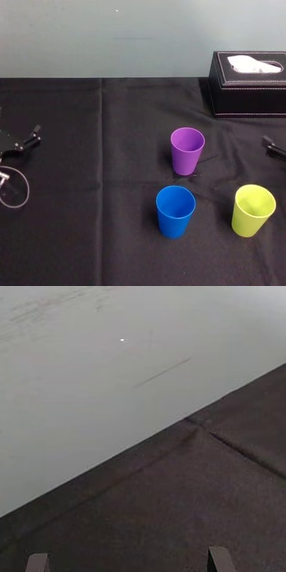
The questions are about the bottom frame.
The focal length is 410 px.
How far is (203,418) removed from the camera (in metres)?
0.555

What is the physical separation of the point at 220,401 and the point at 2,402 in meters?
0.324

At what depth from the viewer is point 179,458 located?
498mm

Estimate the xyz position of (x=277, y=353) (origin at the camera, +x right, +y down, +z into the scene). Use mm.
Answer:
(239, -137, 736)

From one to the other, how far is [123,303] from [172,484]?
303mm

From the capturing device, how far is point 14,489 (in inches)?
25.54

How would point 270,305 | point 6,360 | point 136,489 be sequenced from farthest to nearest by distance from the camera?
point 270,305
point 6,360
point 136,489

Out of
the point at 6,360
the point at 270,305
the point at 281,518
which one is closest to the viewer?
the point at 281,518

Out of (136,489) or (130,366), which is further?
(130,366)

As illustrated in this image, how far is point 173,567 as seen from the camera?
0.354 meters

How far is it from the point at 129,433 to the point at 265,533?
1.204 feet

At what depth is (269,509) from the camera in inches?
14.53

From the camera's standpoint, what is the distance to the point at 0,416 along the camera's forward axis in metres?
0.608

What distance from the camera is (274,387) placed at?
1.813ft

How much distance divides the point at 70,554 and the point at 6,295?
37.2 cm

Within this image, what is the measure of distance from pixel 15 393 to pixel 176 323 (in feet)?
0.905

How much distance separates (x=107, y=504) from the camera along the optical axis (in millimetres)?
467

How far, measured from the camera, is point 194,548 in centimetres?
36.5

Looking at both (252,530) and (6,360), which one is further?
(6,360)

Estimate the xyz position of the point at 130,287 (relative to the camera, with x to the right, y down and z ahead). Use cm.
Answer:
(-2.0, -21.5, 60.6)

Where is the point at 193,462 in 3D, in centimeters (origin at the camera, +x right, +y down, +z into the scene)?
(5.8, 3.8, 47.9)

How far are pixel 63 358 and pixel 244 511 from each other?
1.191ft
